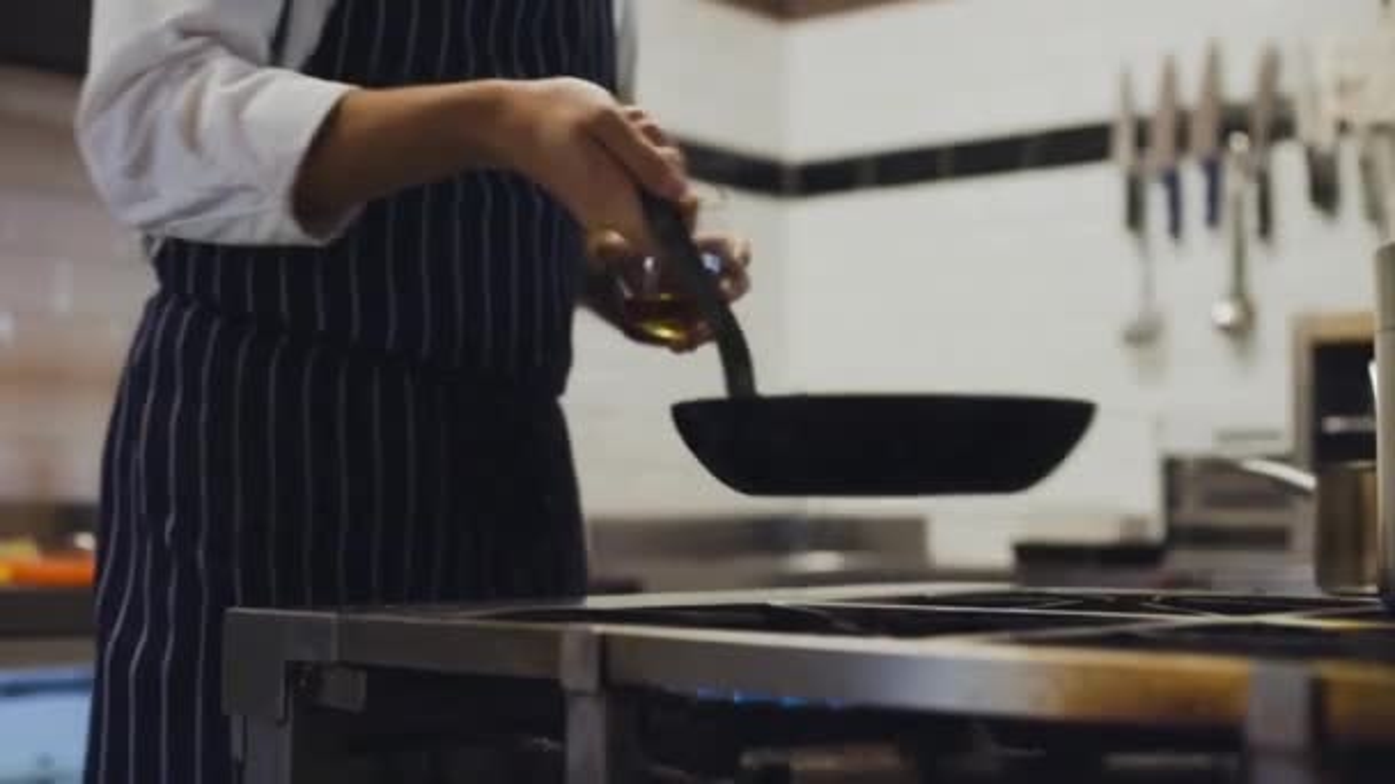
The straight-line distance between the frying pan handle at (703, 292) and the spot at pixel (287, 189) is 0.31 meters.
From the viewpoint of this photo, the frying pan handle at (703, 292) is 2.08 meters away.
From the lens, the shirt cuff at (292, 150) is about 2.13 meters away.
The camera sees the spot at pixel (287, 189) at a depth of 2.15 meters.
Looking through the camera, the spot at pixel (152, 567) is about 2.29 meters away.
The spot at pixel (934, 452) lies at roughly 1.97 meters from the camera.
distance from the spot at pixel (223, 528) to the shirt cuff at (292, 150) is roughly 0.31 meters
